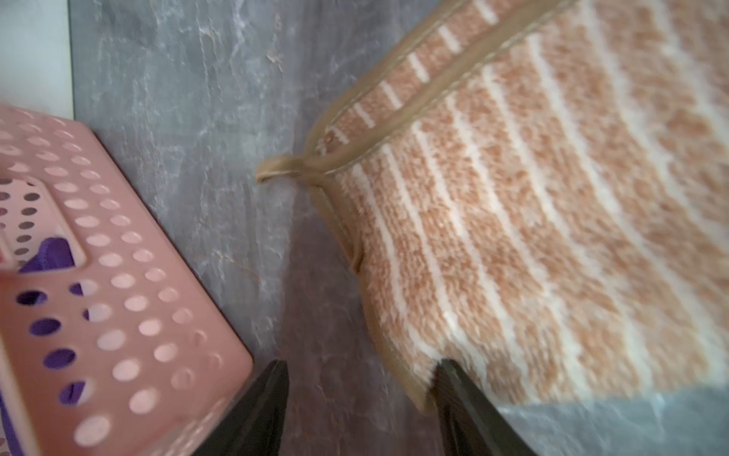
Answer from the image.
| required gripper move to reach the pink perforated basket at [118, 301] | 11.6 centimeters to the left, 0.4 centimeters up, 3.0 centimeters forward |
